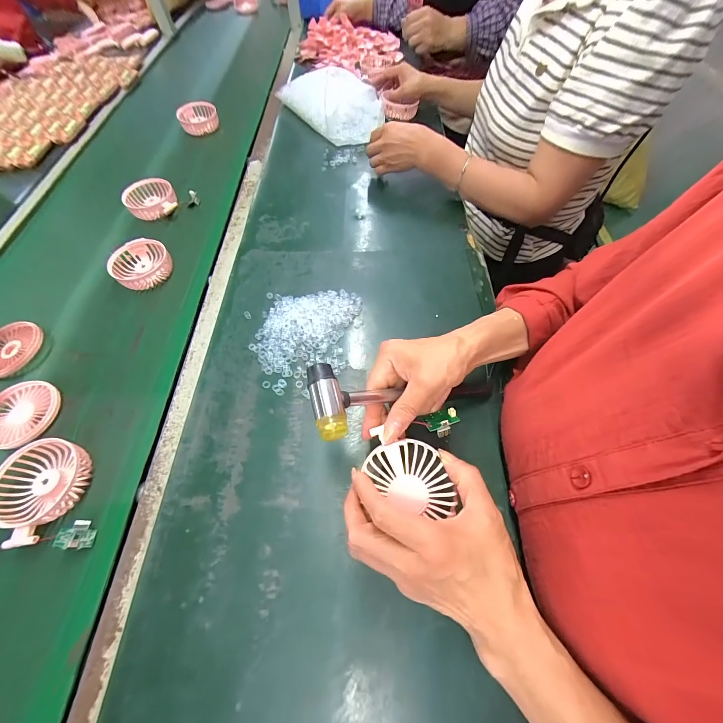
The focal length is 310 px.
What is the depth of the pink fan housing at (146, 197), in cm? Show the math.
Endpoints: (121, 199), (177, 199)
True span: about 10.8 cm
Span in pixels = 177 - 121 = 56 px
Distance = focal length * true span / span in pixels = 310 * 10.8 / 56 = 59.8 cm
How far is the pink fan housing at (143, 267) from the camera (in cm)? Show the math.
Endpoints: (106, 264), (173, 264)
True span: about 11.0 cm
Span in pixels = 173 - 106 = 67 px
Distance = focal length * true span / span in pixels = 310 * 11.0 / 67 = 50.9 cm
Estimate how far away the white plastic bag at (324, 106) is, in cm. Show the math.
Endpoints: (290, 81), (369, 142)
True span: about 23.6 cm
Span in pixels = sqrt((369 - 290)^2 + (142 - 81)^2) = 100 px
Distance = focal length * true span / span in pixels = 310 * 23.6 / 100 = 73.2 cm
